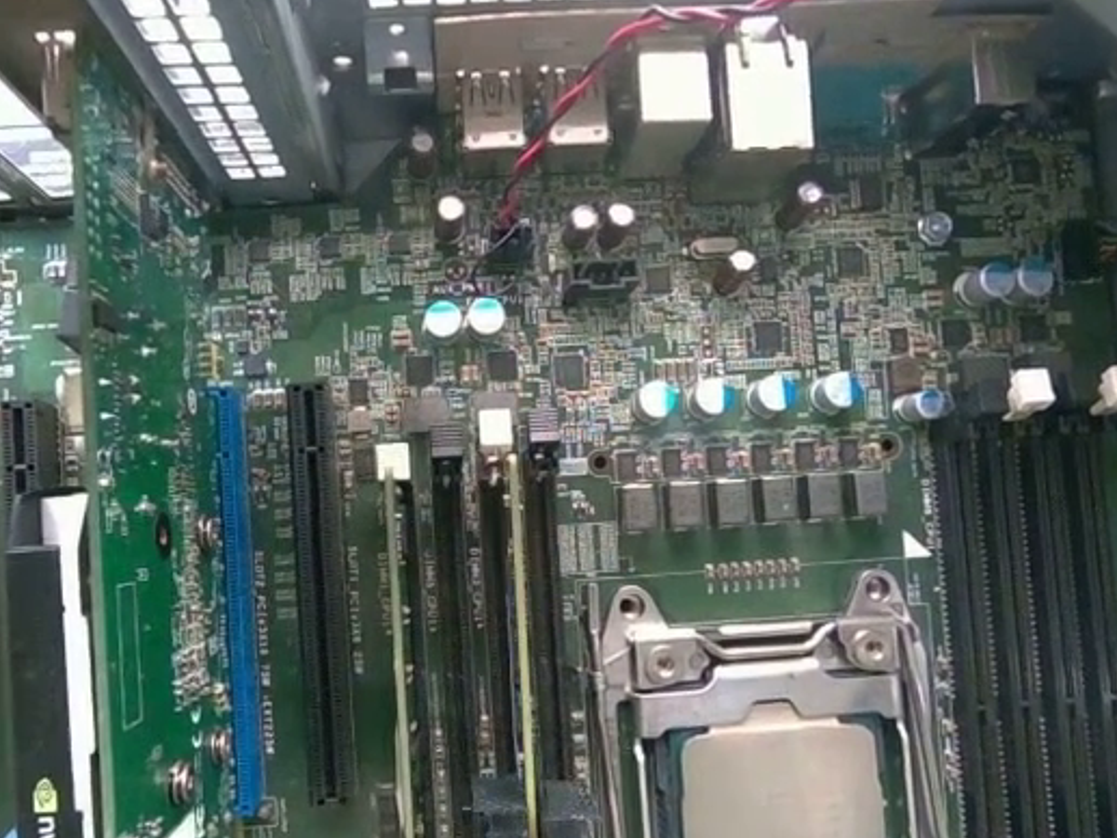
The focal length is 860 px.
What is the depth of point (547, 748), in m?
0.182
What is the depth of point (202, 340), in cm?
17.1
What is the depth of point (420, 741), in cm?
18.5
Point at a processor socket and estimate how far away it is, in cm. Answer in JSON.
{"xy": [787, 789], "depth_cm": 18.3}
